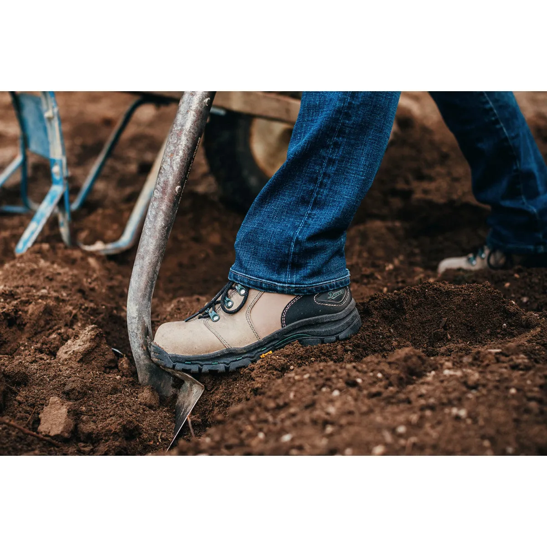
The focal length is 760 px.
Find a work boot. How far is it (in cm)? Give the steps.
Pixel: (251, 327)
Edge pixels: (151, 350), (355, 306)
Apparent span = √((355 - 151)² + (350 - 306)²) = 209 px
Physical span ≈ 28.7 cm
Distance = focal length · physical span / apparent span = 760 · 28.7 / 209 = 104.4 cm
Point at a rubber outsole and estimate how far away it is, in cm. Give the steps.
Pixel: (260, 346)
Edge pixels: (162, 367), (360, 323)
Apparent span = √((360 - 162)² + (367 - 323)²) = 203 px
Physical span ≈ 28.1 cm
Distance = focal length · physical span / apparent span = 760 · 28.1 / 203 = 105.2 cm
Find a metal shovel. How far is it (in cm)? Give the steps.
Pixel: (157, 244)
Edge pixels: (171, 444), (188, 91)
Apparent span = √((188 - 171)² + (444 - 91)²) = 353 px
Physical span ≈ 48.9 cm
Distance = focal length · physical span / apparent span = 760 · 48.9 / 353 = 105.3 cm
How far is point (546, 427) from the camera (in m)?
0.830
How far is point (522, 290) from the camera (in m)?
1.192
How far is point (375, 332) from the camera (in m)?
1.068
